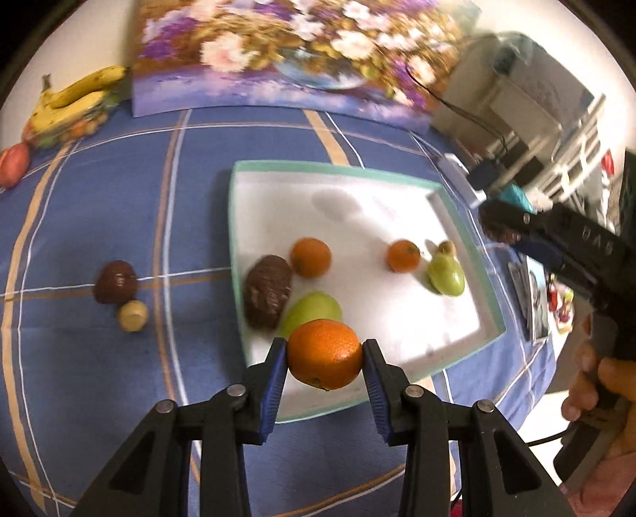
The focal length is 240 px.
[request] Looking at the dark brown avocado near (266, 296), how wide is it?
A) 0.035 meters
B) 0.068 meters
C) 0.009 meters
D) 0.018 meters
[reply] A
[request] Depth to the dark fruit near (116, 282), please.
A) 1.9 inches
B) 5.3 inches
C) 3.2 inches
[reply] B
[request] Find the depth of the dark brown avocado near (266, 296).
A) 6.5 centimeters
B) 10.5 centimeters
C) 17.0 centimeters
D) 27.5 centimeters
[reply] C
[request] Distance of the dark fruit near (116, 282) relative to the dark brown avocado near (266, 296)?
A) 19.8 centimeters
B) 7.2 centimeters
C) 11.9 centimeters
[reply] C
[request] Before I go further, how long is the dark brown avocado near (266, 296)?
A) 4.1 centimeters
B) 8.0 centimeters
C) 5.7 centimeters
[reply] C
